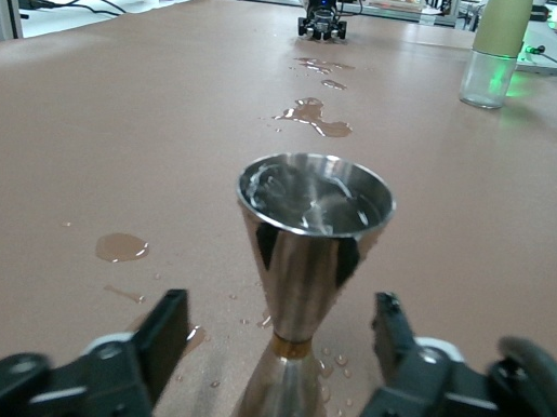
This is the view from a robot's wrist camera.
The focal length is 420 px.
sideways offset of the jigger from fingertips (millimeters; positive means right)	14
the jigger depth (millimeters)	140
